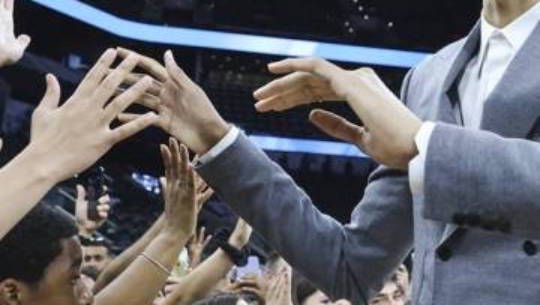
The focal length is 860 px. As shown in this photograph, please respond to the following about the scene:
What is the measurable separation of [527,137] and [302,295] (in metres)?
3.28

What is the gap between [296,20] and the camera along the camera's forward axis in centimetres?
2249

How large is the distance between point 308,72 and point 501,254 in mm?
432

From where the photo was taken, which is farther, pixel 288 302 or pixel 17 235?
pixel 288 302

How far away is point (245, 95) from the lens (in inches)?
860

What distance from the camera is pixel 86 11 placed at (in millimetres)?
19224

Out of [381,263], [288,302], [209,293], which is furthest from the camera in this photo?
[209,293]

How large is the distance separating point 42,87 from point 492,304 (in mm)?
20635

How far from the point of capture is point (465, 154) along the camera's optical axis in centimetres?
105

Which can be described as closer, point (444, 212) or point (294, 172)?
point (444, 212)

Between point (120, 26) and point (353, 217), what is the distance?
18.9 metres

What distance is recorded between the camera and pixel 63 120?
1.72 metres

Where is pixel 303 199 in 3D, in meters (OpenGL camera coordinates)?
(0.06, -0.09, -1.63)

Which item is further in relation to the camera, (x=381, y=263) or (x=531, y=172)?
(x=381, y=263)

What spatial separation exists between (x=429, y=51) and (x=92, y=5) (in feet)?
27.0

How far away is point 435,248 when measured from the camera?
149 cm

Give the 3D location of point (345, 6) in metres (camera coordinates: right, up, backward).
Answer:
(1.99, 3.82, -22.46)

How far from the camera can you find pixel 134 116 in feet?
5.85

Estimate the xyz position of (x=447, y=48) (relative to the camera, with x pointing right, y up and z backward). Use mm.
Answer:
(371, 216, -1785)

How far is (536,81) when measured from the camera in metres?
1.43

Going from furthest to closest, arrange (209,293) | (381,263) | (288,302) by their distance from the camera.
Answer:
(209,293)
(288,302)
(381,263)

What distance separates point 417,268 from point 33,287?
119cm

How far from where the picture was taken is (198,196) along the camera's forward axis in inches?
121
